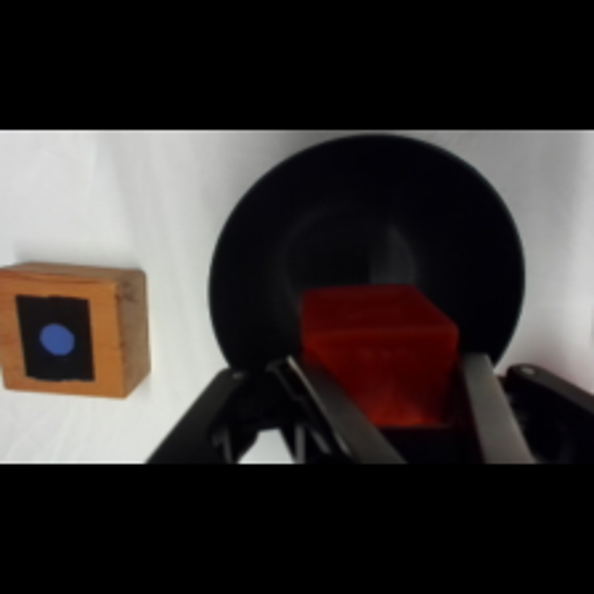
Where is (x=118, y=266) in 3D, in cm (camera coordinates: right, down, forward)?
(-13.6, -2.6, 24.3)

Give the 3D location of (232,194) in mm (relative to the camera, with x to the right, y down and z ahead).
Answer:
(-47, -76, 229)

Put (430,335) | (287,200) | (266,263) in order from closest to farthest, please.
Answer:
(430,335)
(287,200)
(266,263)

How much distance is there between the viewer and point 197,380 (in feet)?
0.873

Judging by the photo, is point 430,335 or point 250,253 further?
point 250,253

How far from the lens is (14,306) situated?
21.3cm

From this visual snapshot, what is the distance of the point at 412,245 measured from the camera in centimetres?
23.1

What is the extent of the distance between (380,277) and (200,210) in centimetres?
14.0

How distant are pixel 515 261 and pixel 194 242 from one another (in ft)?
0.678

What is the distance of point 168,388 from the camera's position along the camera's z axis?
0.268 meters

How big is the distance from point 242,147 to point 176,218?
0.070 meters

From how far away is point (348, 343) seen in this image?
0.110m

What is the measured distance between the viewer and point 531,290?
241 mm

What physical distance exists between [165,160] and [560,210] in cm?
28.0

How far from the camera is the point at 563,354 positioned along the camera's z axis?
0.253 metres

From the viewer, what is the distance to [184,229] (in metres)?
0.235

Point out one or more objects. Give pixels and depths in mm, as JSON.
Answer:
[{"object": "red cube", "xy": [377, 351], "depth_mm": 110}, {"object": "wooden block", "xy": [70, 346], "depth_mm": 219}, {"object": "black bowl", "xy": [364, 253], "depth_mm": 234}]

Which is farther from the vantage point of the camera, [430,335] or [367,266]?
[367,266]
